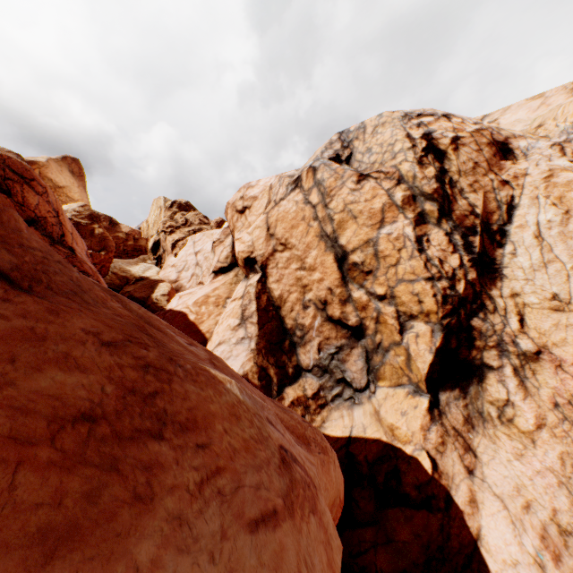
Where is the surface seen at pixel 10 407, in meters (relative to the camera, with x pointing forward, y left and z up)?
(1.29, 1.24, -0.55)

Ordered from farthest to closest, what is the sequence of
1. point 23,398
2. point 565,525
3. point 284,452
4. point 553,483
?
point 553,483
point 565,525
point 284,452
point 23,398

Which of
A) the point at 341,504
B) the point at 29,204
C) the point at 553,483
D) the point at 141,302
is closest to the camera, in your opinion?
the point at 341,504

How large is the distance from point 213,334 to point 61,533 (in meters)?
19.2

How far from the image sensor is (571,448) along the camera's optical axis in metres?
11.5

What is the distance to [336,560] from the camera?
2875 mm

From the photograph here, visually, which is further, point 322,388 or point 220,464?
point 322,388

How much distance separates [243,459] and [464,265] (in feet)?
53.0

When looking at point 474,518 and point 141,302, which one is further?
point 141,302

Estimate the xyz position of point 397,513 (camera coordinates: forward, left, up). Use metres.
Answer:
(11.09, -4.32, -8.79)

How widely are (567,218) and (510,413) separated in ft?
36.0

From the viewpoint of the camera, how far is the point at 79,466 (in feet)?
4.18

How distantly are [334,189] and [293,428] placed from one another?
14.5m

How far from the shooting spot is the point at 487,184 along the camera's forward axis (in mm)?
16797

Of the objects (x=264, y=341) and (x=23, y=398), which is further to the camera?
(x=264, y=341)

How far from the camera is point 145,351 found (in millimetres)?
2254

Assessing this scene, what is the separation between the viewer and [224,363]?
5375mm

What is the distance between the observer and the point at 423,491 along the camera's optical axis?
11.2 metres

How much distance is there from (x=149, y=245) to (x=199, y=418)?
2023 inches

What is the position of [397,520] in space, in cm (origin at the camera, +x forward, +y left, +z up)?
(1088, -423, -889)

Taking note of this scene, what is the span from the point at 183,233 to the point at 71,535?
4912cm

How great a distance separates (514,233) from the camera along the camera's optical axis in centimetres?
1593

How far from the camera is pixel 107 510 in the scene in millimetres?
1225
